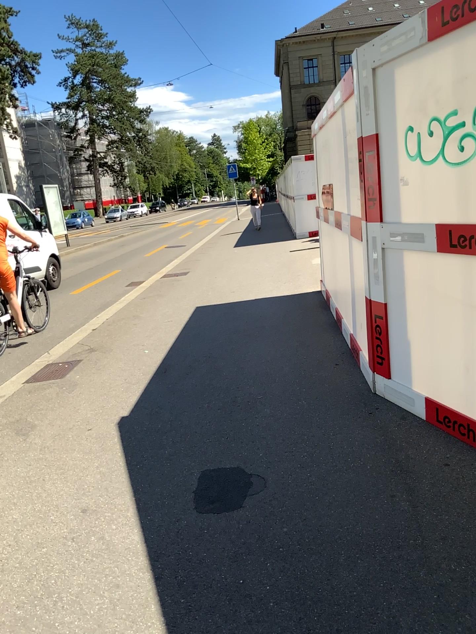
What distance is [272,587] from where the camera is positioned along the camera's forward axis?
192 cm

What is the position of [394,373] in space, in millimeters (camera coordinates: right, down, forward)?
(975, 370, 3314)

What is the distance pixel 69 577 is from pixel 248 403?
1.74 meters

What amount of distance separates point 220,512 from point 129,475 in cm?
67

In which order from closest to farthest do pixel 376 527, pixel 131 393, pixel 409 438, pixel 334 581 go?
1. pixel 334 581
2. pixel 376 527
3. pixel 409 438
4. pixel 131 393

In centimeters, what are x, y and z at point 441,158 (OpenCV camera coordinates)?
(98, -76, 255)

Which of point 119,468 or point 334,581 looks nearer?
point 334,581

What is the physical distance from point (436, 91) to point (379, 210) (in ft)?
2.47

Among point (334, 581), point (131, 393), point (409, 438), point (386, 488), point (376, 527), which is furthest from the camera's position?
point (131, 393)

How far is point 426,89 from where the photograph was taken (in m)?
2.58

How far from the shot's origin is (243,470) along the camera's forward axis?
274 cm

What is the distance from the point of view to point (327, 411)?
3.35m

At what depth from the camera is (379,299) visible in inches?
132

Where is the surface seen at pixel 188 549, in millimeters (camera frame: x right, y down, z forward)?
(-208, 967, 2172)

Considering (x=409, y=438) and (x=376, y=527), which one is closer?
(x=376, y=527)

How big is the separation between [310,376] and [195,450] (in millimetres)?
1286

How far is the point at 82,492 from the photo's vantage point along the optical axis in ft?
8.95

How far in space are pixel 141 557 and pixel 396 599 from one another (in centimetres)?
101

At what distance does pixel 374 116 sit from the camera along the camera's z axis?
118 inches

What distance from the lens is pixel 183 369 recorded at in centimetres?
449

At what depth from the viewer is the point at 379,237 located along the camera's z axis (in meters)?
3.20

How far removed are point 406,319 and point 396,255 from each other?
0.38 m
